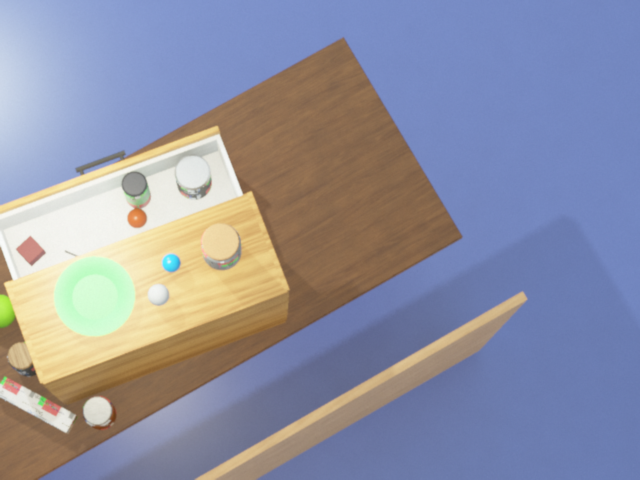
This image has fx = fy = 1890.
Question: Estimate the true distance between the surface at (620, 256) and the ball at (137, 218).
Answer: 1.60 metres

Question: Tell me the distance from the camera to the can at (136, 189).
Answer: 3.81 metres

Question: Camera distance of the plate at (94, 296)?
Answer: 3.75 metres

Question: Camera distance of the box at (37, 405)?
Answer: 4.13 metres

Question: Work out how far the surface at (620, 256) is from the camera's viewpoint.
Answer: 4.98 metres

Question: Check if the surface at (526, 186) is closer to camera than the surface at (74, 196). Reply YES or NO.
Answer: NO

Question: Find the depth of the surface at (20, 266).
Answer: 3.91 metres

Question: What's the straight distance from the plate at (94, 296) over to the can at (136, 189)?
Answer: 0.23 metres

